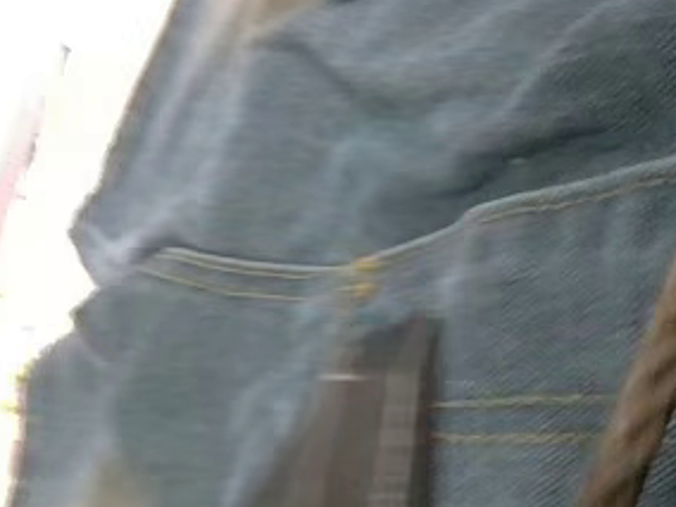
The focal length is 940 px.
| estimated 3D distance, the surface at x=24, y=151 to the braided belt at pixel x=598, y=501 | 81.2 cm |
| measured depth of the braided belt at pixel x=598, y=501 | 7.6 cm |
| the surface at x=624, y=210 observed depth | 14.2 cm |
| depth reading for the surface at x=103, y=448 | 32.4 cm |
